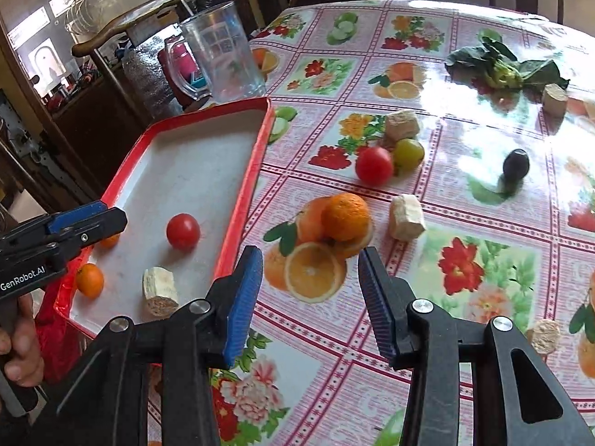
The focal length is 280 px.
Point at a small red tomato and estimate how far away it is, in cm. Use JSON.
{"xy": [182, 228], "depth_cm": 22.0}
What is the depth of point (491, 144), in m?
0.228
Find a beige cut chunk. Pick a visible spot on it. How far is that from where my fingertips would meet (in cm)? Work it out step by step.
Where the fingertips would meet: at (309, 258), depth ≈ 12.9 cm
Beige cut chunk: at (406, 226), depth ≈ 17.7 cm
Forward = object depth - fingertip depth = 17.7 - 12.9 = 4.8 cm
Right of the fingertips ≈ 6.4 cm
Down from the fingertips ≈ -0.7 cm
Distance = √(forward² + right² + down²) = √(4.8² + 6.4² + (-0.7)²) = 8.0 cm
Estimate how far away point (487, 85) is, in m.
0.285
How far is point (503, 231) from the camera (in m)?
0.170
